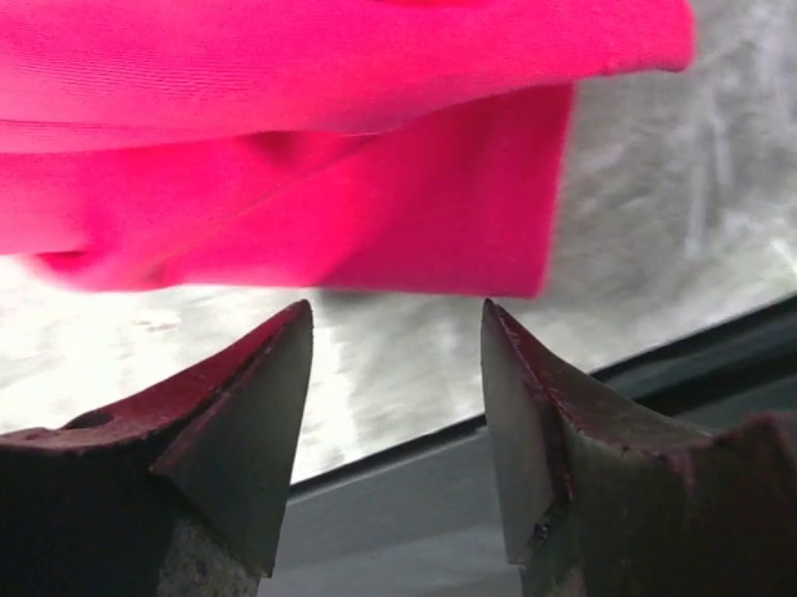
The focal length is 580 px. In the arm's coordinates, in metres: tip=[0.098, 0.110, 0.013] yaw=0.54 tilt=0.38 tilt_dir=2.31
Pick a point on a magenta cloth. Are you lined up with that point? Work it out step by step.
Magenta cloth: pixel (191, 89)
Spot straight below the gripper: (398, 302)
Offset right in the image ≈ -0.033 m
Offset up in the image ≈ 0.063 m
Image right, in the arm's axes = (cos(yaw), sin(yaw)) = (cos(0.54), sin(0.54)) = (0.858, 0.514)
Image up, in the arm's axes = (-sin(yaw), cos(yaw)) = (-0.514, 0.858)
Move = offset right × image right + offset up × image up = -0.033 × (0.858, 0.514) + 0.063 × (-0.514, 0.858) = (-0.061, 0.037) m
New position = tip + move = (0.098, 0.110) + (-0.061, 0.037) = (0.037, 0.147) m
Length of the move = √((-0.061)² + 0.037²) = 0.071 m
Lined up (within 0.02 m)? 0.071 ≥ 0.02, so no
